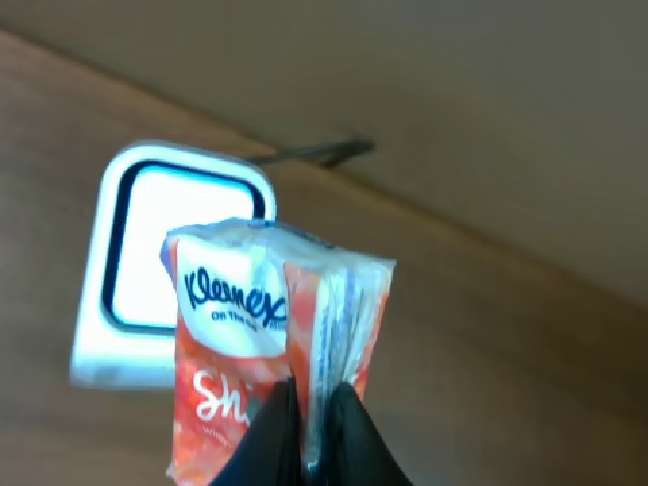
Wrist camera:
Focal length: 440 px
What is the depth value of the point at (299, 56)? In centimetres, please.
26.5
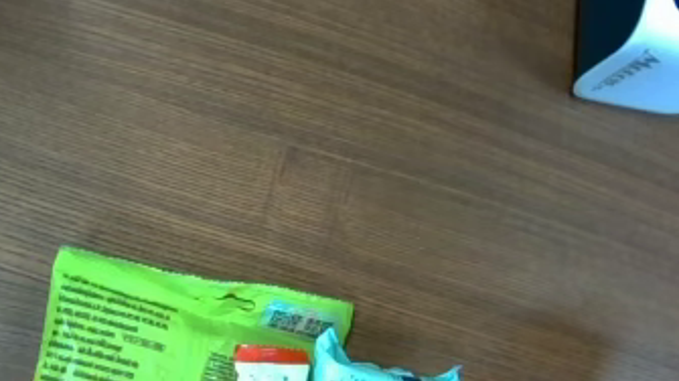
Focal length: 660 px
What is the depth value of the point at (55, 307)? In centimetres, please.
26.1
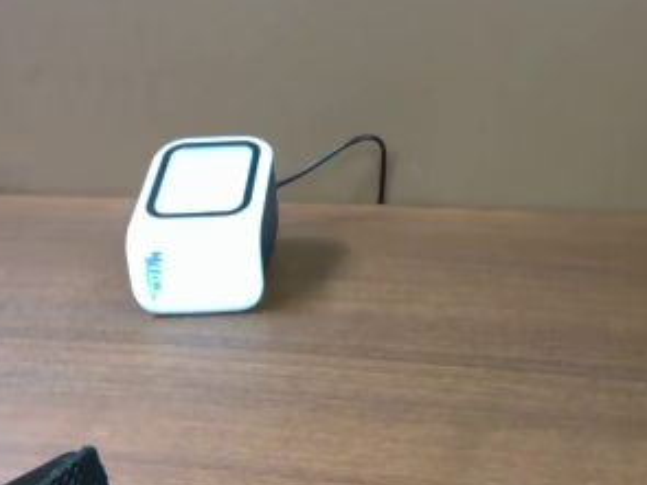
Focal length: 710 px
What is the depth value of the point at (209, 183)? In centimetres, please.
51.8
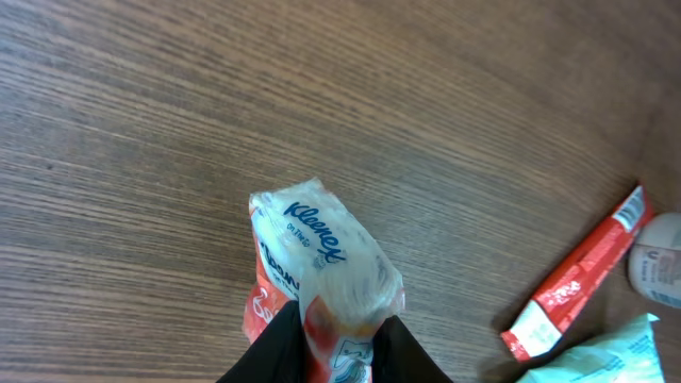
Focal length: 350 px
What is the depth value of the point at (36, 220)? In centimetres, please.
12.3
